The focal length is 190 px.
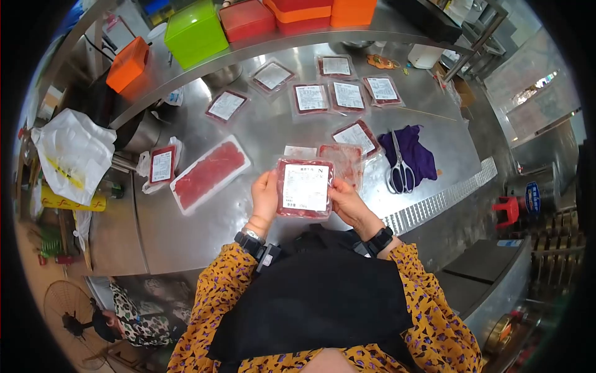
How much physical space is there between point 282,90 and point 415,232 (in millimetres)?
1456

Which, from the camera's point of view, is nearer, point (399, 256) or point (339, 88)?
point (399, 256)

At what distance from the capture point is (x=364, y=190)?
565mm

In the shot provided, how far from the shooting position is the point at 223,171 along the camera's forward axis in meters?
0.534

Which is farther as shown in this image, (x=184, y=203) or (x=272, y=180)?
(x=184, y=203)

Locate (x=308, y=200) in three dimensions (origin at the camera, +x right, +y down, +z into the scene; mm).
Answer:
(14, 25, 420)

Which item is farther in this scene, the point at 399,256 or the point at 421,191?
the point at 421,191

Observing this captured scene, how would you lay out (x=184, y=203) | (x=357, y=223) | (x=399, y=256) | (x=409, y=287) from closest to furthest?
1. (x=409, y=287)
2. (x=399, y=256)
3. (x=357, y=223)
4. (x=184, y=203)

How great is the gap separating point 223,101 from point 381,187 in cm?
61.8

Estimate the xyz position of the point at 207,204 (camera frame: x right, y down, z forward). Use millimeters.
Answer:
(-289, 49, 531)

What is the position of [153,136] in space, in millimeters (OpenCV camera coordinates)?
(-605, -211, 577)

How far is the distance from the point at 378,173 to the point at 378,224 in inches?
9.72

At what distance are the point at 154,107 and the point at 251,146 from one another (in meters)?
0.498

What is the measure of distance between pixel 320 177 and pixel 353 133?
0.835ft

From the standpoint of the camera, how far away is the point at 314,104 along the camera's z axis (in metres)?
0.589

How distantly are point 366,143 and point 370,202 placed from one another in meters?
0.187

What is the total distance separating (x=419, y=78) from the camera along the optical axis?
2.138ft

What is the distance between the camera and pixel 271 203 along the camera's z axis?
0.409m

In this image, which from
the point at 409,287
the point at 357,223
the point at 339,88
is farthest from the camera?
the point at 339,88

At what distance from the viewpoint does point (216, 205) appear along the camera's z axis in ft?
1.753

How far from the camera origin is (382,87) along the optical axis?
1.986ft

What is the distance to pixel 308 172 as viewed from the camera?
0.427 metres

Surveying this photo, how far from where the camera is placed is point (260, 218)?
389 millimetres
